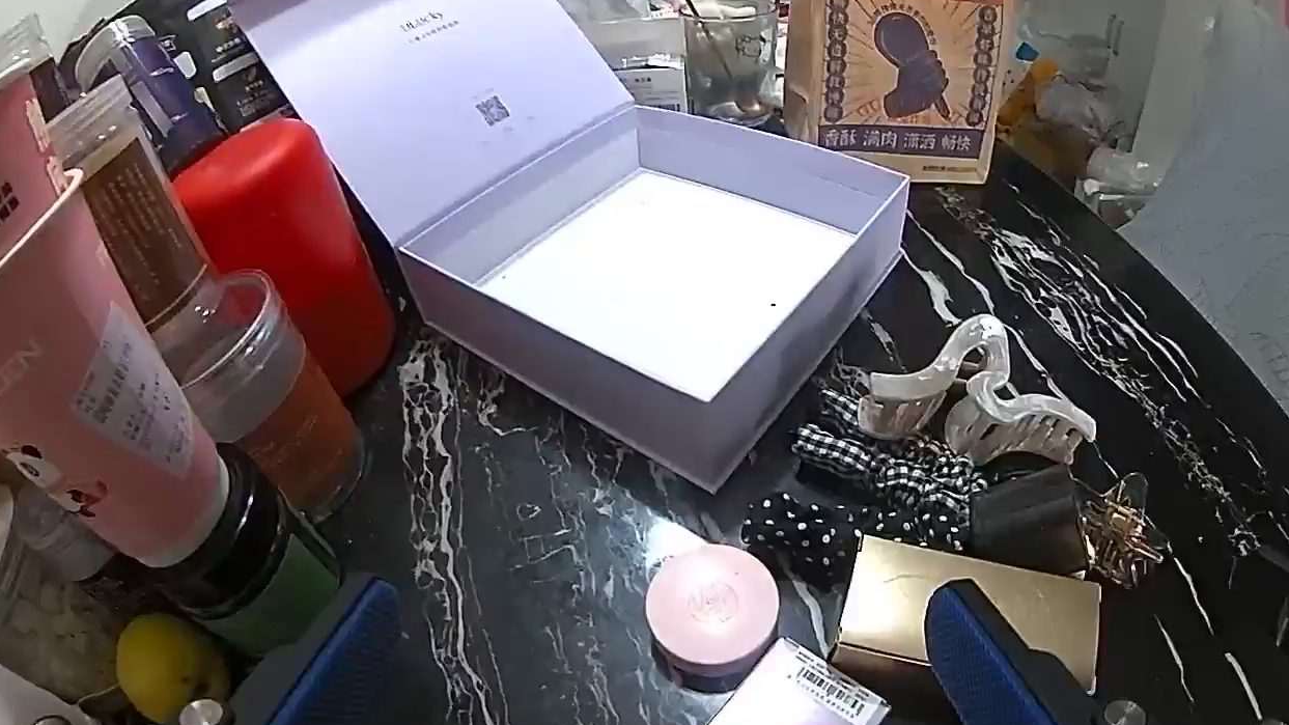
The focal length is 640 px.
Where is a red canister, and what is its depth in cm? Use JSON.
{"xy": [264, 205], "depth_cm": 25.6}
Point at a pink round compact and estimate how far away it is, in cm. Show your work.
Position in the image: (713, 603)
Edges: (646, 610), (778, 610)
Size in pixels = 778 − 646 = 132 px
True size ≈ 4.9 cm
Distance = focal length × true size / size in pixels = 640 × 4.9 / 132 = 23.8 cm
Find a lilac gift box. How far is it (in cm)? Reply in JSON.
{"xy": [662, 271], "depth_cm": 39.4}
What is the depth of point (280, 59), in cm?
31.1
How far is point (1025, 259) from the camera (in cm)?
38.2
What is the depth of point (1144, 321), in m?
0.333
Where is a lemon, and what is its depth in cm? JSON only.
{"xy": [172, 664], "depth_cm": 19.2}
